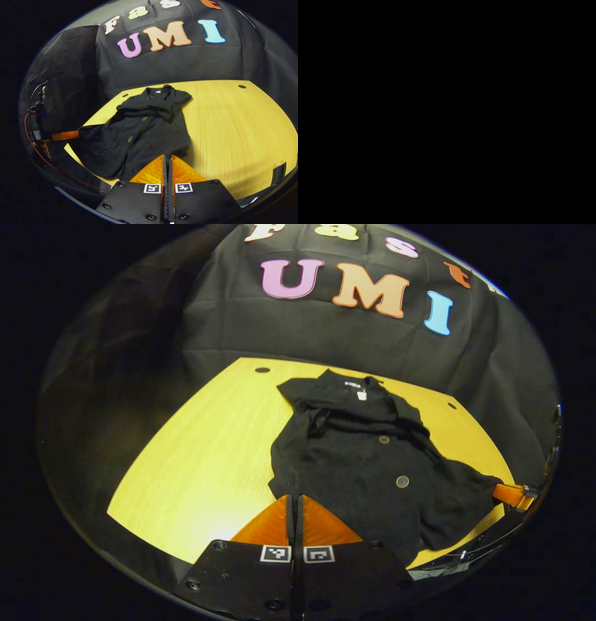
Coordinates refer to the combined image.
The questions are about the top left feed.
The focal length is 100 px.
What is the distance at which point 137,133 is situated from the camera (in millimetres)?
304

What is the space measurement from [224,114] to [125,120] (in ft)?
1.22

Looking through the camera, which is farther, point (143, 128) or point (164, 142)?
point (143, 128)

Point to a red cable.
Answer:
(41,156)

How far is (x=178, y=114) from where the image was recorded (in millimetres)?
345

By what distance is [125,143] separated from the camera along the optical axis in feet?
0.94

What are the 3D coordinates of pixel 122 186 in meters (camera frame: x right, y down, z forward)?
(-0.026, 0.069, 0.063)

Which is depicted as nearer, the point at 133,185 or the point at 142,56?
the point at 133,185

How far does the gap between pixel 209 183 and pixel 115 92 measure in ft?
4.31

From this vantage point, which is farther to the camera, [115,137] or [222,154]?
[115,137]

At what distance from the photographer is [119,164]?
0.732 feet

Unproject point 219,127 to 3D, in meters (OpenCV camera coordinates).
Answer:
(0.204, 0.047, 0.246)

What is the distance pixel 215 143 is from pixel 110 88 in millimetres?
1287

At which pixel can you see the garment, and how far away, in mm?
[142, 133], 301 mm

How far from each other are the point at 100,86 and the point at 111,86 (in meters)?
0.17

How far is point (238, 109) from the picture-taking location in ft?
0.91

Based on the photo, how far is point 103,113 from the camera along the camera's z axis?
607mm

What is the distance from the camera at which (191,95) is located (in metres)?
0.45

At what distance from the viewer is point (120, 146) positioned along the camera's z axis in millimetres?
287
